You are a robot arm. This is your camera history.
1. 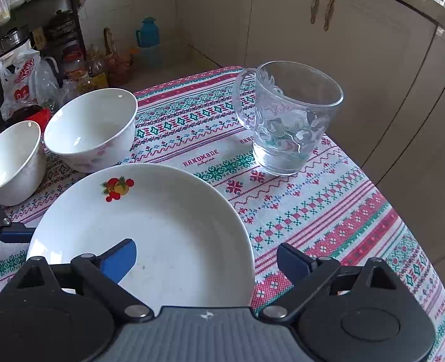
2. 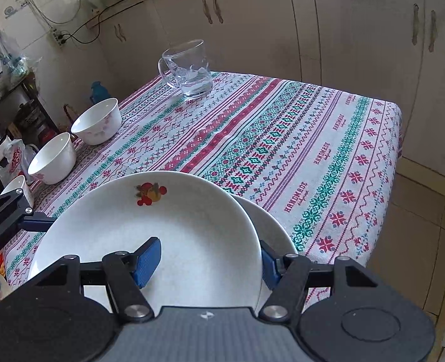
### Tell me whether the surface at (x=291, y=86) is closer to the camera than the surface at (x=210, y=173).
no

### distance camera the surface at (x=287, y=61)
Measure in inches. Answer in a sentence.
Looking through the camera, the surface at (x=287, y=61) is about 33 inches away.

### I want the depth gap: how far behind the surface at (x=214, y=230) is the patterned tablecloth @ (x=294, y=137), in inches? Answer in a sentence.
The patterned tablecloth @ (x=294, y=137) sits deeper in the scene than the surface at (x=214, y=230), by 5 inches.

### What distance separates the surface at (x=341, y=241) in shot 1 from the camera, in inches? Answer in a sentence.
The estimated depth of the surface at (x=341, y=241) in shot 1 from the camera is 8 inches.

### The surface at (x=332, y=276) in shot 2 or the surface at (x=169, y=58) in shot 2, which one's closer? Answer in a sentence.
Comparing the surface at (x=169, y=58) in shot 2 with the surface at (x=332, y=276) in shot 2, the nearer to the camera is the surface at (x=332, y=276) in shot 2.

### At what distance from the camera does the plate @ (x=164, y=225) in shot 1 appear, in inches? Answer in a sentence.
Along the camera's viewing axis, the plate @ (x=164, y=225) in shot 1 is 8 inches out.

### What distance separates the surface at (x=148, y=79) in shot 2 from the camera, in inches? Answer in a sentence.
The surface at (x=148, y=79) in shot 2 lies at roughly 59 inches from the camera.

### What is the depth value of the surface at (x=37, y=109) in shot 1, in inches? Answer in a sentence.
By my estimate, the surface at (x=37, y=109) in shot 1 is 30 inches from the camera.

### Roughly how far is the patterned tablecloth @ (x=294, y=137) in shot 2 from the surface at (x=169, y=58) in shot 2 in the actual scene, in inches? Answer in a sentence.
The Euclidean distance from the patterned tablecloth @ (x=294, y=137) in shot 2 to the surface at (x=169, y=58) in shot 2 measures 10 inches.

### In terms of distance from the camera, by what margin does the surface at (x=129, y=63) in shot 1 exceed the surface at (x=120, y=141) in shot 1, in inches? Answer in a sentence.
The extra depth of the surface at (x=129, y=63) in shot 1 over the surface at (x=120, y=141) in shot 1 is 42 inches.

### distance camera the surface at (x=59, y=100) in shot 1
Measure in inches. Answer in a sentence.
Measured from the camera, the surface at (x=59, y=100) in shot 1 is 36 inches away.

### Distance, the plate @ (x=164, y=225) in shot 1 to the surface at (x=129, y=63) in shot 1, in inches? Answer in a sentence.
The direct distance between the plate @ (x=164, y=225) in shot 1 and the surface at (x=129, y=63) in shot 1 works out to 56 inches.

